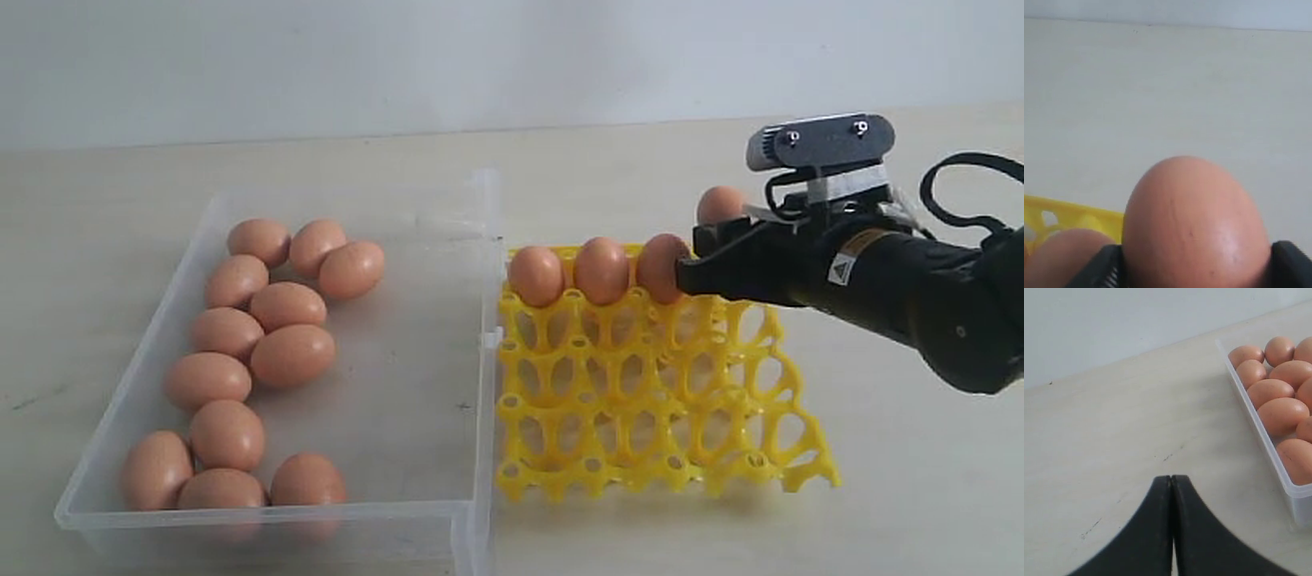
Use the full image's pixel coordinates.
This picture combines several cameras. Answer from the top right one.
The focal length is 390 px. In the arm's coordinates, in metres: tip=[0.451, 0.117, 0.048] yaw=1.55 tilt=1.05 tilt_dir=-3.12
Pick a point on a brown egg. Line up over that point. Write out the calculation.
Brown egg: at (1194, 254)
Going straight down, the gripper lands at: (1196, 273)
Offset right in the image ≈ 0.000 m
Offset up in the image ≈ -0.006 m, after correcting for the viewing angle (in raw pixels, the point is above the landing spot)
Image right, in the arm's axes = (cos(yaw), sin(yaw)) = (cos(1.55), sin(1.55)) = (0.021, 1.000)
Image up, in the arm's axes = (-sin(yaw), cos(yaw)) = (-1.000, 0.021)
Move = offset right × image right + offset up × image up = 0.000 × (0.021, 1.000) + (-0.006) × (-1.000, 0.021) = (0.006, 0.000) m
Target = tip + move = (0.451, 0.117) + (0.006, 0.000) = (0.457, 0.117) m
Distance to move = √(0.006² + 0.000²) = 0.006 m
Lined up to begin with (within 0.02 m)? 0.006 < 0.02, so yes
